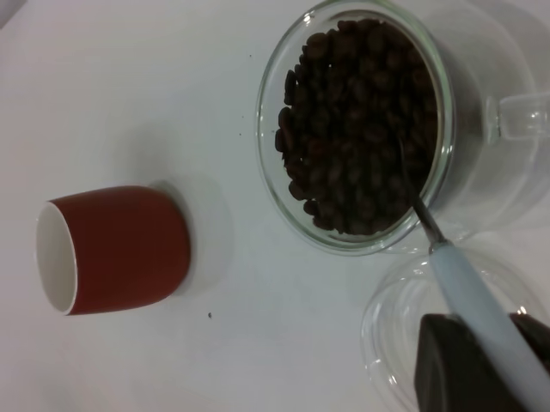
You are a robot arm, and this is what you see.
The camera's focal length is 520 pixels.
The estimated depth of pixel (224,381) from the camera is 385 millimeters.
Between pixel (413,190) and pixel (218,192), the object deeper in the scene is pixel (218,192).
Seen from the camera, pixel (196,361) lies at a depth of 409 millimeters.
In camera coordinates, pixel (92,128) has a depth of 496 millimeters.
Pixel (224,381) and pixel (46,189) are 340 millimeters apart.
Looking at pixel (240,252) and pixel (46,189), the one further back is pixel (46,189).
